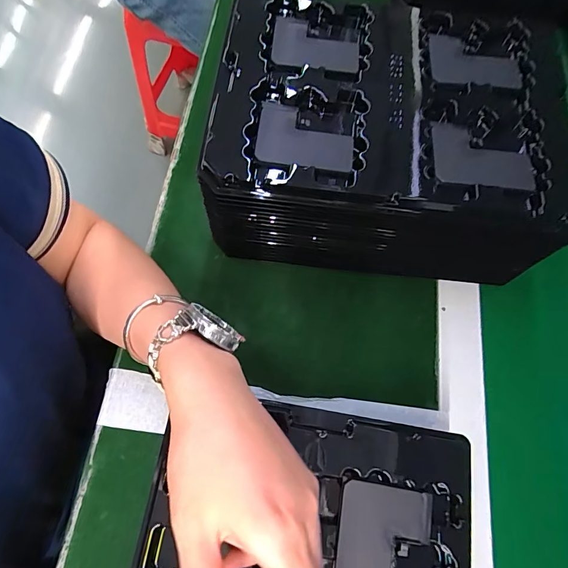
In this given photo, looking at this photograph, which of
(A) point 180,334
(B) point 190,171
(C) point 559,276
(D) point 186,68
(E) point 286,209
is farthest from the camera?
(D) point 186,68

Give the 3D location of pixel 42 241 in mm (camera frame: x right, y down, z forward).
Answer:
(-176, -31, 276)

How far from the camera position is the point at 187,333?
248mm

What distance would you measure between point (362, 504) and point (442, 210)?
0.22m

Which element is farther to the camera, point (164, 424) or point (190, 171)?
point (190, 171)

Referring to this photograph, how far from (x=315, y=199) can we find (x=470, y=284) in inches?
7.92

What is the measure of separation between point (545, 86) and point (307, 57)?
7.80 inches

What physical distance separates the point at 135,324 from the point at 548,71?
0.39m

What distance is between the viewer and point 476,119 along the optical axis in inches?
13.03

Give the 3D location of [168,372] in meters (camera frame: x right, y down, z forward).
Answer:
(-0.070, 0.053, 0.228)

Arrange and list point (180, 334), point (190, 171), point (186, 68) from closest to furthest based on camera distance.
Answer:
point (180, 334) < point (190, 171) < point (186, 68)

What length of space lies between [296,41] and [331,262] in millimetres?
199

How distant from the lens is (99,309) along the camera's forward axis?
0.30m

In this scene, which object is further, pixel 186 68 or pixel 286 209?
pixel 186 68

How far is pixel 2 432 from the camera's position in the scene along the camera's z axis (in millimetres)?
208

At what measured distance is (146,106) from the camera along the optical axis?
115.8 centimetres

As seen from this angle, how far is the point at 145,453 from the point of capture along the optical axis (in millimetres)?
324

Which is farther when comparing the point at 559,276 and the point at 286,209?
the point at 559,276

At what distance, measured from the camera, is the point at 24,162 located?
263 mm

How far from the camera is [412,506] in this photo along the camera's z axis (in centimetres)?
25.9

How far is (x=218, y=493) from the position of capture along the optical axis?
0.606 ft

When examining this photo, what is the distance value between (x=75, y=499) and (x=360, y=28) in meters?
0.48

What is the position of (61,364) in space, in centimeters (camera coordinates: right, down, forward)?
(-16.8, 6.1, 28.2)
